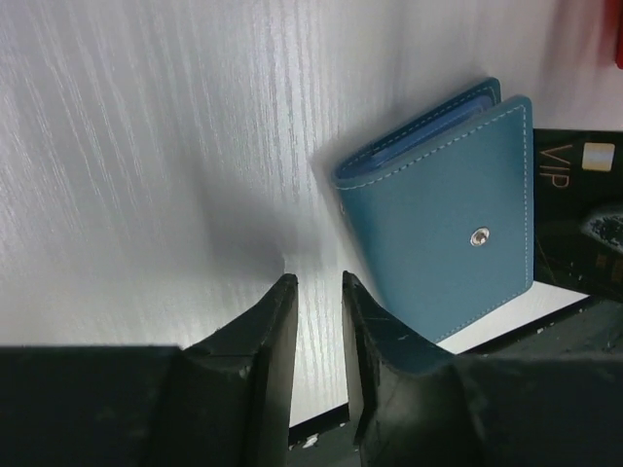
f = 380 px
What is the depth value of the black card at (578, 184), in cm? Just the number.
14.2
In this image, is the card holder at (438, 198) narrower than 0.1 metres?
yes
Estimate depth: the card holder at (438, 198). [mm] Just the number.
140
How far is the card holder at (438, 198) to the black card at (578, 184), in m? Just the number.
0.054
